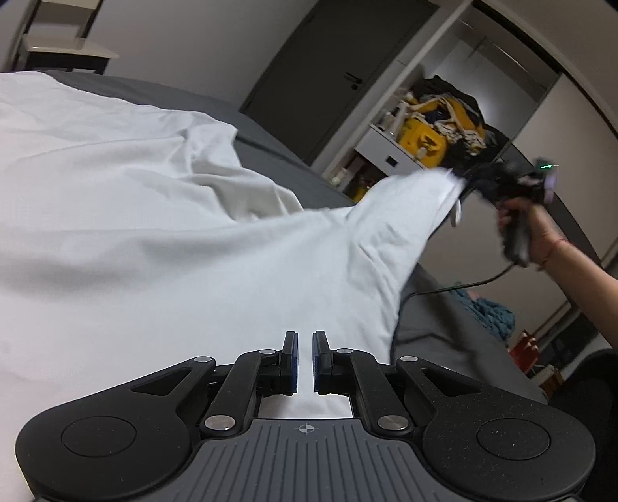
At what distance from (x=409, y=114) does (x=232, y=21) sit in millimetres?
1453

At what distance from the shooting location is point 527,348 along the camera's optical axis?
145.8cm

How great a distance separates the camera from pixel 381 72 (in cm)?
215.3

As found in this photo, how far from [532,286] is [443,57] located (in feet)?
6.447

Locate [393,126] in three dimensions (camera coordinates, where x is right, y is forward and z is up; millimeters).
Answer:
(586, 1923, 879)

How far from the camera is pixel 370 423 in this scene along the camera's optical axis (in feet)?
0.193

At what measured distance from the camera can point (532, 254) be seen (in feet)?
1.063

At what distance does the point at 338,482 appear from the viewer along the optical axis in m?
0.042

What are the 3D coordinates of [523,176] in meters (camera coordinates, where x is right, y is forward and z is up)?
(0.302, 0.336, 0.111)

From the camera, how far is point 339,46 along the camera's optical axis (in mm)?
2199

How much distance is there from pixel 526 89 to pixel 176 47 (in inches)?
101.56

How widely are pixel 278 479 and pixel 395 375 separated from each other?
2.17 inches

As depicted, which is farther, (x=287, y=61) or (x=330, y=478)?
(x=287, y=61)

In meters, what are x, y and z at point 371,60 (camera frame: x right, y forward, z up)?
(0.533, 2.152, 1.642)

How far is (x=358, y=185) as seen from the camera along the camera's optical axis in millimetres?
2166

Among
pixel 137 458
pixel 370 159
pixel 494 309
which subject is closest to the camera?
pixel 137 458

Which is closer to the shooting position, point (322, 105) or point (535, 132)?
point (535, 132)

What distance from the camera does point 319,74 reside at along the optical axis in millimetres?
2318

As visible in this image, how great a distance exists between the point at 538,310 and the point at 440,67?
7.093 ft

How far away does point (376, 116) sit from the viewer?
1825 mm

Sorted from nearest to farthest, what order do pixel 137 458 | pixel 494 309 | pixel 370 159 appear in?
pixel 137 458, pixel 494 309, pixel 370 159

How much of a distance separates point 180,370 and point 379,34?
2845 mm
